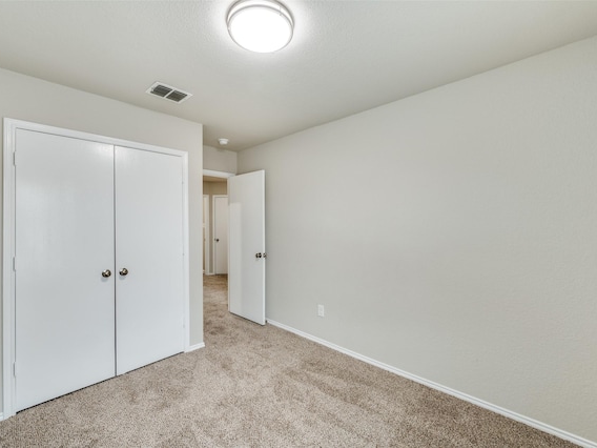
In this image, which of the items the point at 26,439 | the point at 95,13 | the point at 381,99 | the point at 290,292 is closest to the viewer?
the point at 95,13

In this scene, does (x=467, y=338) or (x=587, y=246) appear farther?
(x=467, y=338)

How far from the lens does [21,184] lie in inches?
76.7

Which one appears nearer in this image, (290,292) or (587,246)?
(587,246)

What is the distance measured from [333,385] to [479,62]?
2746 millimetres

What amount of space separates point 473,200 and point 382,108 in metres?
1.19

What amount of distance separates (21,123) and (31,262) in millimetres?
1052

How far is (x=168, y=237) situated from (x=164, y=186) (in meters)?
0.52

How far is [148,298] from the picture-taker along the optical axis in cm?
262

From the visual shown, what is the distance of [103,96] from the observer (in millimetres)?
2345

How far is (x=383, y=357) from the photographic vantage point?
2680 millimetres

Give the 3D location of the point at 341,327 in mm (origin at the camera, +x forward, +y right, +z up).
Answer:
(3008, 460, -1143)

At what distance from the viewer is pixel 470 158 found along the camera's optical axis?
2.19m

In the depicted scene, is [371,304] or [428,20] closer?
[428,20]

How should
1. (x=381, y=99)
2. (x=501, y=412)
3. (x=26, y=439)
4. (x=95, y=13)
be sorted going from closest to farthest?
(x=95, y=13) → (x=26, y=439) → (x=501, y=412) → (x=381, y=99)

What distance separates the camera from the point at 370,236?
9.13 ft

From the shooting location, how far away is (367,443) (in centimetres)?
174

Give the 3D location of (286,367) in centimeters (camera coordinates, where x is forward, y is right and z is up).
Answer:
(263, -13, -139)

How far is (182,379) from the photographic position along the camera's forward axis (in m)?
2.39

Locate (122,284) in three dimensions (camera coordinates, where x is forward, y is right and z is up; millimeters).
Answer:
(2448, -1647, -564)

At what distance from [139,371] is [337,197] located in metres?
2.63

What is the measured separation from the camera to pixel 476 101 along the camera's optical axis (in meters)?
2.16

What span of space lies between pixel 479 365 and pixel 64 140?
375 cm
